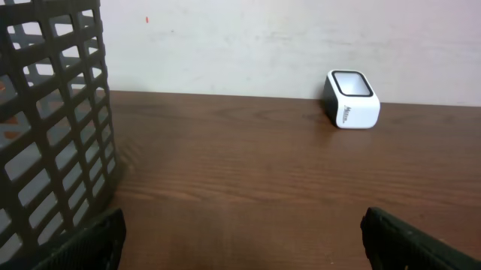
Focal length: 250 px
* **the dark grey plastic basket @ column 57, row 145 left or right of hand:** left
* **the dark grey plastic basket @ column 57, row 145 camera distance:** 18.8 cm
